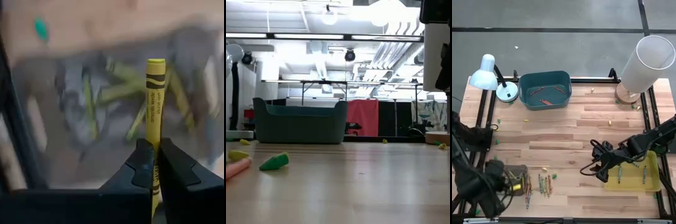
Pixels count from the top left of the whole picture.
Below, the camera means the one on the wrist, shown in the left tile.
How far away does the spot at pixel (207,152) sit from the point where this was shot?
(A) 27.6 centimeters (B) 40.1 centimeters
A
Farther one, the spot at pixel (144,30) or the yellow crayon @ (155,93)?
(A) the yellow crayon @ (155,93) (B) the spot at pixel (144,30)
B
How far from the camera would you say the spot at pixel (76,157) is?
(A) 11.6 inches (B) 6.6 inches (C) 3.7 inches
A
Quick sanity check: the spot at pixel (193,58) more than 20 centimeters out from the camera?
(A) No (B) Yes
B
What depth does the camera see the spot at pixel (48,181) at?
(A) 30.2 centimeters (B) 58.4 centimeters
A
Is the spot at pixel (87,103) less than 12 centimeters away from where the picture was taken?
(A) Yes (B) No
B
